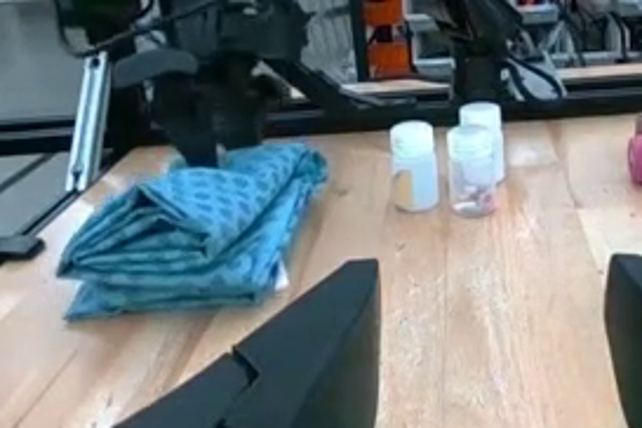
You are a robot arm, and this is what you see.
> How long is the cloth located at (182,245) from one end to the other?
14.6 cm
> How far into the scene is the cloth located at (182,245), counting from the camera?
46.5 cm
